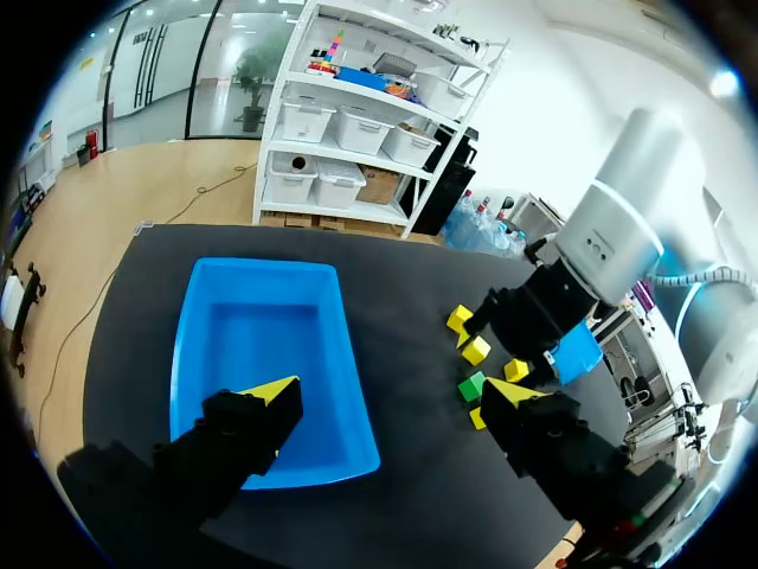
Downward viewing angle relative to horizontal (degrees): 42
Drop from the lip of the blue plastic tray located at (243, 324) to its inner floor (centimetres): 6.2
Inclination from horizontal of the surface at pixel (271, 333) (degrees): 1
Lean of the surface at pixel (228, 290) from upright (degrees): 3
